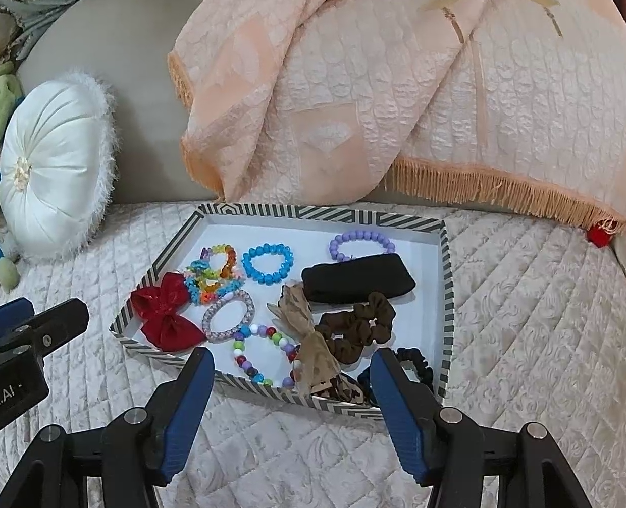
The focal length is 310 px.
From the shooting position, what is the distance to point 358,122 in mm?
356

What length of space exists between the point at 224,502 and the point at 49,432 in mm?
191

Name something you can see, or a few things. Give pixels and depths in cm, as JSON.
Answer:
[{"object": "bed", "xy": [537, 321], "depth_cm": 26.4}, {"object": "tray", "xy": [447, 280], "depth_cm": 28.8}]

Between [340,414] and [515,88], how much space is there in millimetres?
410

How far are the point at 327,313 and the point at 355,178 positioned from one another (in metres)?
0.186

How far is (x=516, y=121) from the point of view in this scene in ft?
0.998

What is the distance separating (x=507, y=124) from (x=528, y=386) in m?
0.297

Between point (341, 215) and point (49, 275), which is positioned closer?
point (341, 215)

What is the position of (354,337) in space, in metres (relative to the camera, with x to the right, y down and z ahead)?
(0.036, 0.072, 0.262)

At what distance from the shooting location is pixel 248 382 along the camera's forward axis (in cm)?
22.5

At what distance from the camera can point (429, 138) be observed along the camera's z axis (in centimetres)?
34.5

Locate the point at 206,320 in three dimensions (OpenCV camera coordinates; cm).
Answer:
(-11.1, 6.9, 30.8)

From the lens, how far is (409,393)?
85mm

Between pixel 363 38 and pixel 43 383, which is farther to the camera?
pixel 363 38

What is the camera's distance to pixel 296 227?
1.334 ft

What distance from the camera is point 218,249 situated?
0.392 meters

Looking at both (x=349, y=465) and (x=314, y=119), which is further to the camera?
(x=314, y=119)

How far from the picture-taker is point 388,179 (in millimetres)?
401
